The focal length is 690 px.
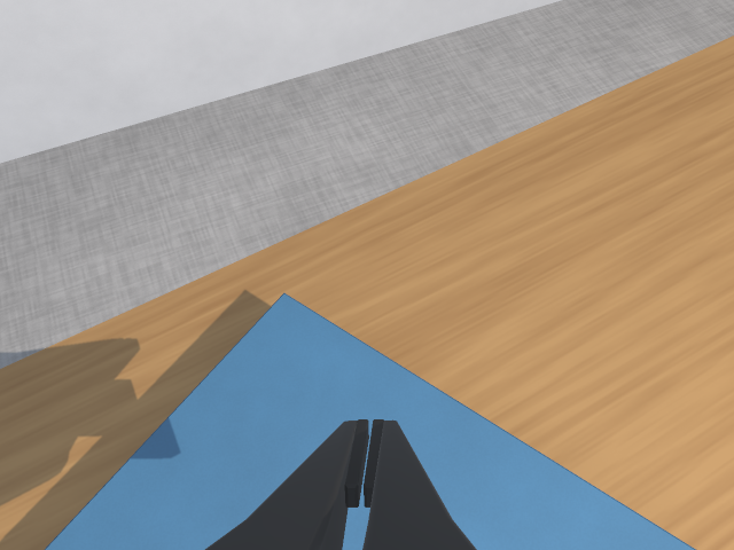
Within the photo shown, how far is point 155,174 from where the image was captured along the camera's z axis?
0.385 meters

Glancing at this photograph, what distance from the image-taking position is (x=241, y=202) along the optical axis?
1.217ft

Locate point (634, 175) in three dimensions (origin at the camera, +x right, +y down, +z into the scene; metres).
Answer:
(0.147, -0.055, 0.369)

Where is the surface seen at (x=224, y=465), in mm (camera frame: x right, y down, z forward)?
(-51, 69, 251)

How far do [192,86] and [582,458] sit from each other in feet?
1.701

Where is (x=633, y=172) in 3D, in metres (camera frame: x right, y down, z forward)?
(0.147, -0.057, 0.370)

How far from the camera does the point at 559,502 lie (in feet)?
0.777

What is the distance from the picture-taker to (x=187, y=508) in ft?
0.798

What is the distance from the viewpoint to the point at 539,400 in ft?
0.980

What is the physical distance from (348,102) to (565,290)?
0.573 feet

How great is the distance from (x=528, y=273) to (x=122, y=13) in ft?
1.401

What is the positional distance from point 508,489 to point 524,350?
0.087 metres

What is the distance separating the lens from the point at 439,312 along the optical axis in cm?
32.6

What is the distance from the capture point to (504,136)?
390 millimetres

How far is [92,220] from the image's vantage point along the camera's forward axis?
1.208ft

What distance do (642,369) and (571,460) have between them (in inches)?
2.23

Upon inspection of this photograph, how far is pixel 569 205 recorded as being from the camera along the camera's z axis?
35.9cm
